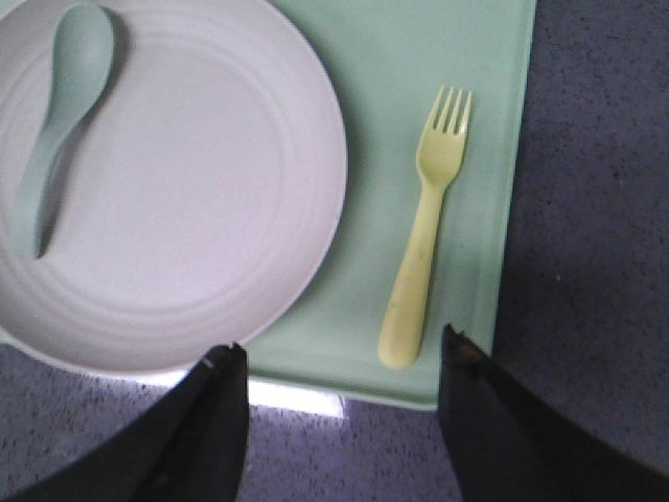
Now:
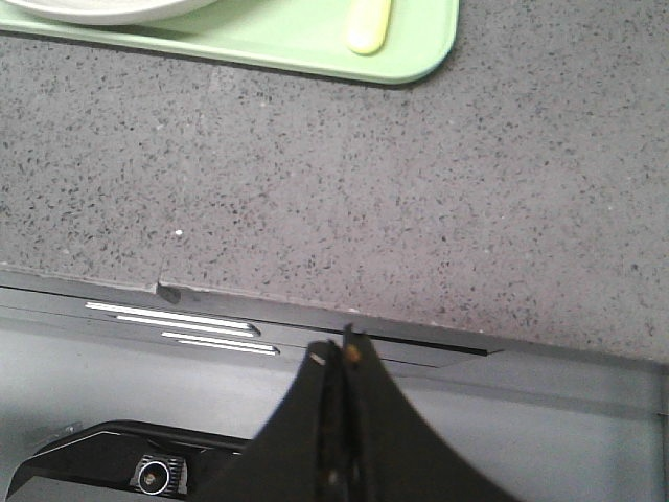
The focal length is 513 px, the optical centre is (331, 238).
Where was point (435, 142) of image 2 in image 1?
hidden
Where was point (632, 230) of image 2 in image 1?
out of view
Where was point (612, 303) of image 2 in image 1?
out of view
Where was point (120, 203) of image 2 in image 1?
out of view
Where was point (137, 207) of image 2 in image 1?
out of view
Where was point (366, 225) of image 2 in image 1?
out of view
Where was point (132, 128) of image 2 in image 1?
hidden
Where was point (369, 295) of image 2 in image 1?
out of view
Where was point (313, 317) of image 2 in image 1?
out of view
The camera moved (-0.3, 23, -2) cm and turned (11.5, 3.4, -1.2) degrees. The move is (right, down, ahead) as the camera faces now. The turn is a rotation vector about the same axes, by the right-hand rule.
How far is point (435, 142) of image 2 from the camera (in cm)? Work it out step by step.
Same point in image 1: hidden, so can't triangulate
Depth by eye ≈ 27.6 cm
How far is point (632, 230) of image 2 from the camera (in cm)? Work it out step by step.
Same point in image 1: out of view, so can't triangulate
Depth by eye ≈ 26.2 cm
